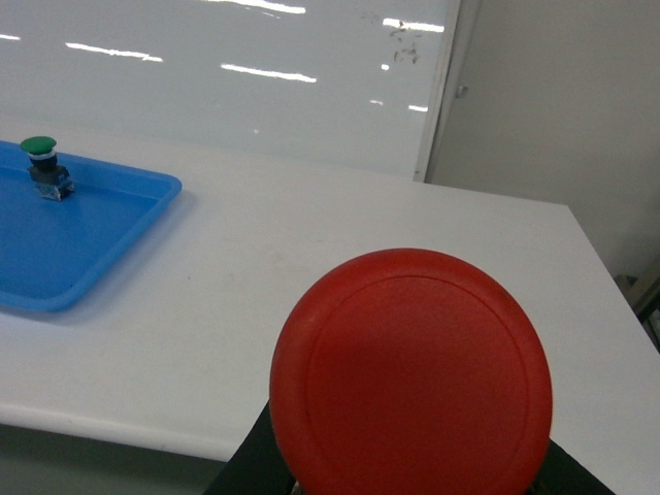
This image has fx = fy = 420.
Input: Give me the range from the camera to the green button located at (x=43, y=165).
[A] 50.0 cm
[B] 79.9 cm
Output: [A]
Input: the white desk located at (x=309, y=258) or the red button located at (x=411, y=376) nearer to camera
[A] the red button
[B] the white desk
Output: [A]
Input: How long would a straight line from the white desk located at (x=309, y=258) to the red button located at (x=411, y=376) be?
[A] 27.0 cm
[B] 45.5 cm
Output: [B]
Input: Any idea how far pixel (x=400, y=417) is from the green button located at (x=43, y=165)?
[A] 146.8 cm
[B] 92.9 cm
[C] 58.8 cm
Output: [C]
Input: Which has the lower depth value, pixel (x=152, y=243) or pixel (x=400, y=417)?
[A] pixel (x=400, y=417)
[B] pixel (x=152, y=243)
Output: [A]
Input: If you measured from the camera, would pixel (x=200, y=258) or pixel (x=264, y=116) be closer?
[A] pixel (x=264, y=116)
[B] pixel (x=200, y=258)
Output: [B]
Input: Check if pixel (x=126, y=171) is closer to camera than pixel (x=400, y=394).
[A] Yes
[B] No
Output: [B]
